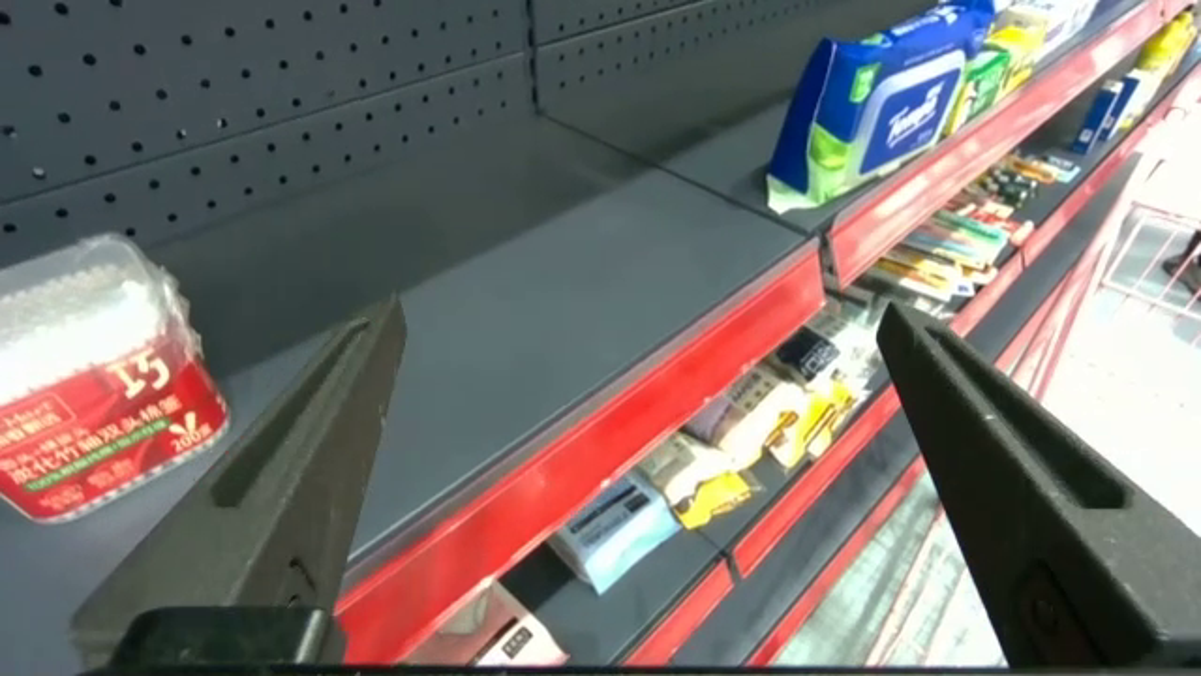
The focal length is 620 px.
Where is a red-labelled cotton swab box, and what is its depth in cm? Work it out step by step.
Position in the image: (94, 404)
Opposite edges: (37, 260), (129, 490)
Apparent span = √((129 - 37)² + (490 - 260)²) = 248 px
True span ≈ 10.8 cm
Depth = focal length × true span / apparent span = 620 × 10.8 / 248 = 27.0 cm
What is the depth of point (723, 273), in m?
0.385
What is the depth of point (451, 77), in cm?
52.3
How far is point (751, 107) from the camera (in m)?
0.582
